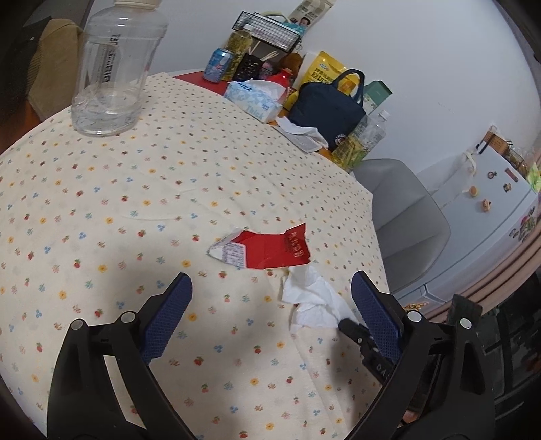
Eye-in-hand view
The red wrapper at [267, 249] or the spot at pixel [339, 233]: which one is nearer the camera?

red wrapper at [267, 249]

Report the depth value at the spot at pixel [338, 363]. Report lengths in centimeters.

19.0

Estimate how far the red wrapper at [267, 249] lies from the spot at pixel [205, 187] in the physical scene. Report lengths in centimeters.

11.1

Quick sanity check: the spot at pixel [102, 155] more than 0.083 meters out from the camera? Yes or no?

Yes.

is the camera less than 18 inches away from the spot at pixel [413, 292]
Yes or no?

No.

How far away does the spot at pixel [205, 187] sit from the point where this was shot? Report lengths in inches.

10.0

